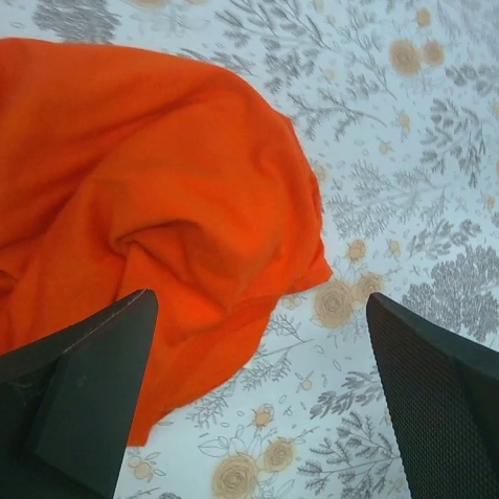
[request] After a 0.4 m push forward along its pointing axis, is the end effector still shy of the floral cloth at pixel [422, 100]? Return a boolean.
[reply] False
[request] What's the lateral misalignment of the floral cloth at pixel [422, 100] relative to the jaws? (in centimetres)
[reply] right 16.8
